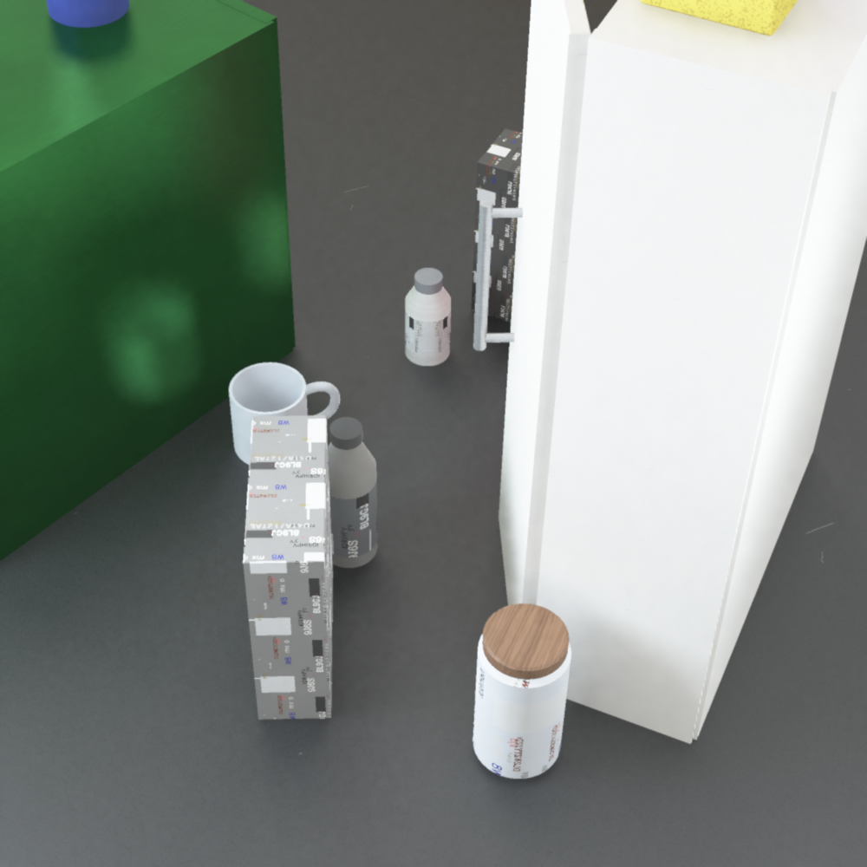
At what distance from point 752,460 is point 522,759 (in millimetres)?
352

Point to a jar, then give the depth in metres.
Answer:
[521,690], 1.309 metres

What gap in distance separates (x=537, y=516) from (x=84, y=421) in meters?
0.495

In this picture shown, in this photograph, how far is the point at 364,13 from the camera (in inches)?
92.09

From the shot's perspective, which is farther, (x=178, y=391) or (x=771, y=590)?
(x=178, y=391)

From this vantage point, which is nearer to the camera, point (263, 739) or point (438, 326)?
point (263, 739)

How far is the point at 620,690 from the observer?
1.424 meters

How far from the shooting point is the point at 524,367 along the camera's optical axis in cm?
133.5

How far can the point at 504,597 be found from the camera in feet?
5.081

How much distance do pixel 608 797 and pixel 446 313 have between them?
0.584 metres

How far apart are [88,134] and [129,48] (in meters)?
0.127

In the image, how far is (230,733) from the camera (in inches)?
56.31

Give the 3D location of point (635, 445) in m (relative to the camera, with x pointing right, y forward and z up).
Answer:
(0.153, 1.226, -0.009)

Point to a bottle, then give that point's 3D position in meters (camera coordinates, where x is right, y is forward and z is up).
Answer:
(351, 495), at (-0.076, 1.503, -0.057)

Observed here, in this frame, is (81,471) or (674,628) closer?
(674,628)

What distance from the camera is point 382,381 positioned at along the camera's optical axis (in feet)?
5.803

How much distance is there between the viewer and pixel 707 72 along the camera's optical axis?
99.8cm

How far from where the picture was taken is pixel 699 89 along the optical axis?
1.008m

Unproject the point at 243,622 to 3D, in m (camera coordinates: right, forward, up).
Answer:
(-0.178, 1.521, -0.178)
